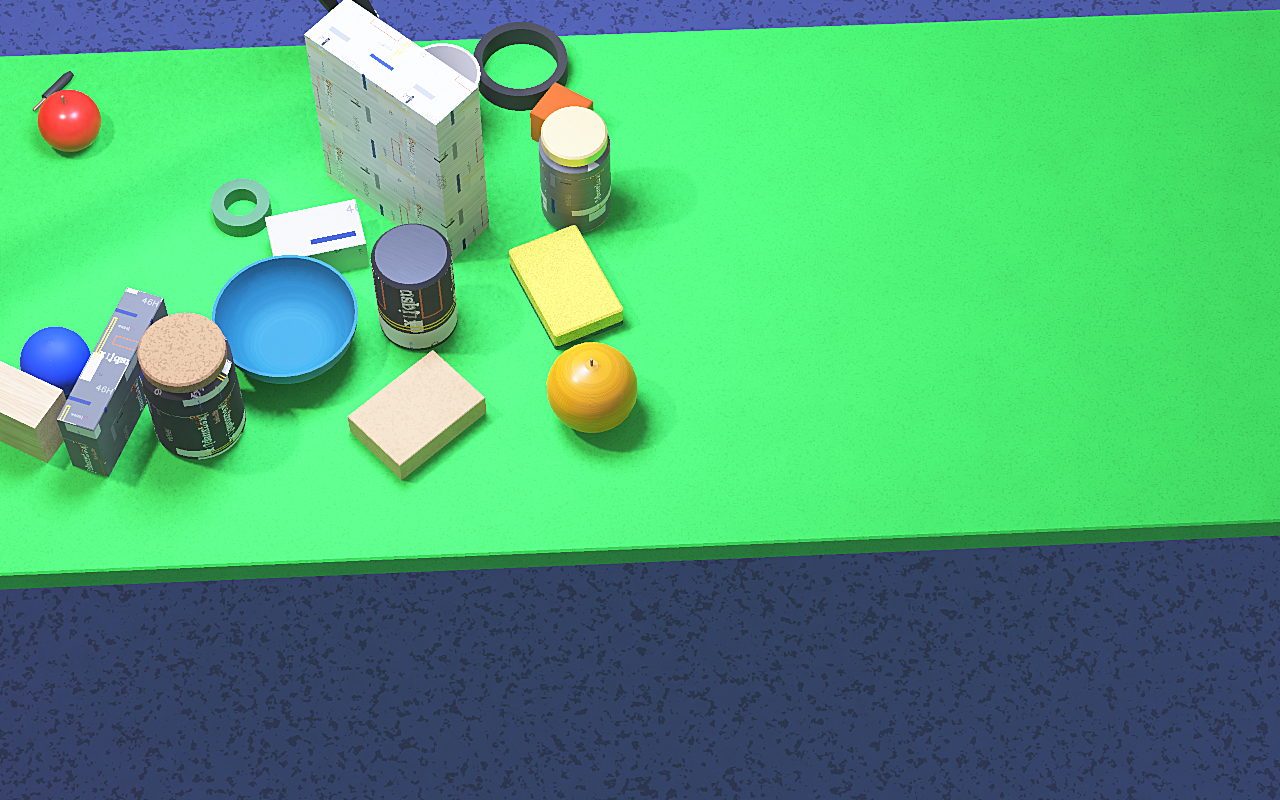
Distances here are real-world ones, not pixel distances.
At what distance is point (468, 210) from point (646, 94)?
254 mm

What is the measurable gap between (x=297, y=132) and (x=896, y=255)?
60.4cm

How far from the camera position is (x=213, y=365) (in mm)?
2366

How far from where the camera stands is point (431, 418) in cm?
245.7

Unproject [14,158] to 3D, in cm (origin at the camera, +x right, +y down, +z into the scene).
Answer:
(-61.5, -23.8, 264.5)

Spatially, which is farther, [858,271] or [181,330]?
[858,271]

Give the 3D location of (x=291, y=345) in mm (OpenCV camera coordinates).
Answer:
(-328, -51, 2526)

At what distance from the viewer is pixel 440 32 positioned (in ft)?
11.801

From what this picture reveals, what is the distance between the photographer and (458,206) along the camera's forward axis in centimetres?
252.4

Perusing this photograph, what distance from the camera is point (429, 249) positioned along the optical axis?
2.455m

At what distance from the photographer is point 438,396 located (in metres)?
2.470

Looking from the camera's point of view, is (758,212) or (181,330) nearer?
(181,330)

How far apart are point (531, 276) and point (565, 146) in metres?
0.130

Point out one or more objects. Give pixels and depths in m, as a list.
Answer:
- box [321,235]: 2.549 m

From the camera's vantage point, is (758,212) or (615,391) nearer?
(615,391)

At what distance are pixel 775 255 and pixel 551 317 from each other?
0.233 metres

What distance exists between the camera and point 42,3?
11.882 ft

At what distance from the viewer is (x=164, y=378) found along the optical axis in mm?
2359
